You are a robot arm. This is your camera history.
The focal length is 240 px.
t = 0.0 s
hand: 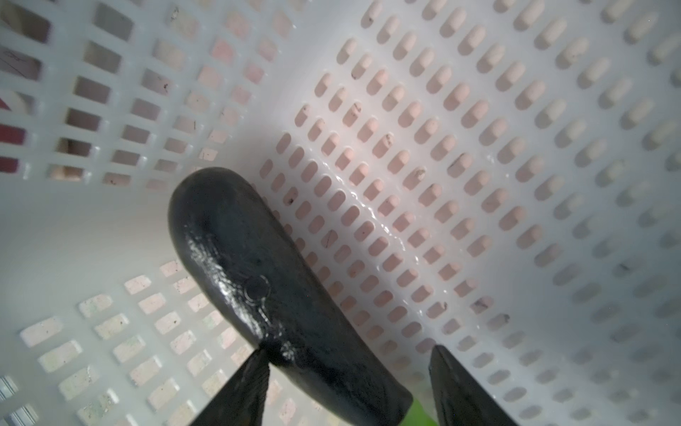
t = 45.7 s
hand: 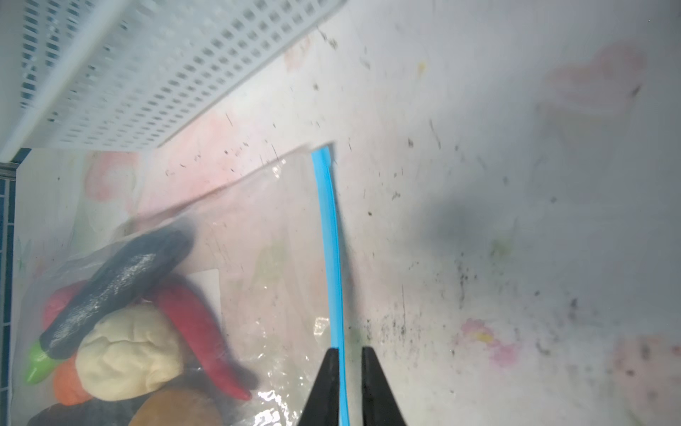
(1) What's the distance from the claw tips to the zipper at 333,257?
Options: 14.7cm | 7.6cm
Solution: 7.6cm
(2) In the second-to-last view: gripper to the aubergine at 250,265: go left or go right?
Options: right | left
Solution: left
